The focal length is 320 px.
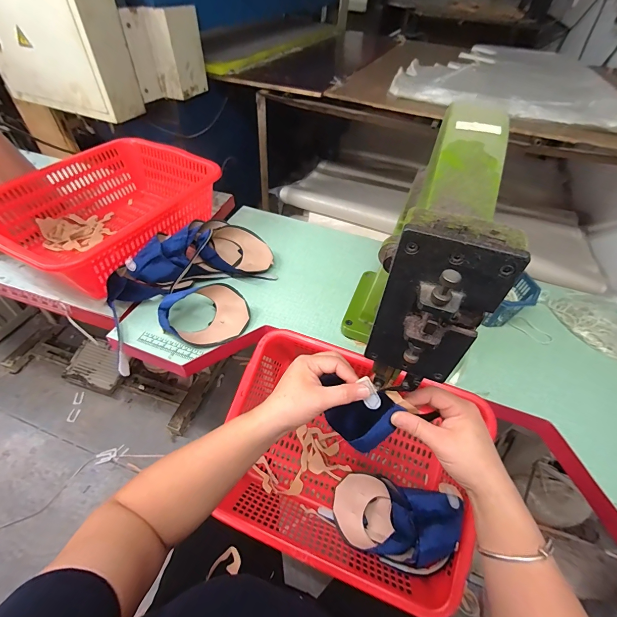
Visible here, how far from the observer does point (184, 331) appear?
56.2 cm

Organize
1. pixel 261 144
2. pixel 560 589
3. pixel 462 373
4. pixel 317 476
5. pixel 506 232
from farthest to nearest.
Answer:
pixel 261 144 → pixel 317 476 → pixel 462 373 → pixel 560 589 → pixel 506 232

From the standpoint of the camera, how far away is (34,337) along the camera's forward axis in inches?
51.62

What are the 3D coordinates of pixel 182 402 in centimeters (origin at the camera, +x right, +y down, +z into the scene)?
(-47.8, 35.6, 120.0)

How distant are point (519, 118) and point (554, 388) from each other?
95.4cm

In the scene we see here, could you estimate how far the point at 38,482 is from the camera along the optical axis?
1025mm

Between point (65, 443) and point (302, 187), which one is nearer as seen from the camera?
point (65, 443)

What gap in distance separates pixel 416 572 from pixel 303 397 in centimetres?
39.3

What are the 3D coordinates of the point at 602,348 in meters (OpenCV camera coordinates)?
(0.553, 0.076, 0.598)

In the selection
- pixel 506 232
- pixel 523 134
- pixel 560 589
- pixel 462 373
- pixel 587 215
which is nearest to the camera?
pixel 506 232

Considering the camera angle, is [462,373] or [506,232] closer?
[506,232]

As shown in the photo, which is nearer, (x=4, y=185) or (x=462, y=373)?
(x=462, y=373)

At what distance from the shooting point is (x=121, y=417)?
1198 mm

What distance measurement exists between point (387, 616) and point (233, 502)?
320 mm

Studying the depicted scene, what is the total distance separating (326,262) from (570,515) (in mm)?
1006

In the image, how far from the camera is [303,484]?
61.4 cm

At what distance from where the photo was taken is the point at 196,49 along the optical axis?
111.7 cm

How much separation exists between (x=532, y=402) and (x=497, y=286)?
44.8 cm

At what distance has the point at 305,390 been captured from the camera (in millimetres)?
338

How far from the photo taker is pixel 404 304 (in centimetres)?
24.5

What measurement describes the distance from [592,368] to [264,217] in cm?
75.8

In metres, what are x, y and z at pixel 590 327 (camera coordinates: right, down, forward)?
(0.544, 0.038, 0.613)

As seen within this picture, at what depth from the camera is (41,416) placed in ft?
3.899
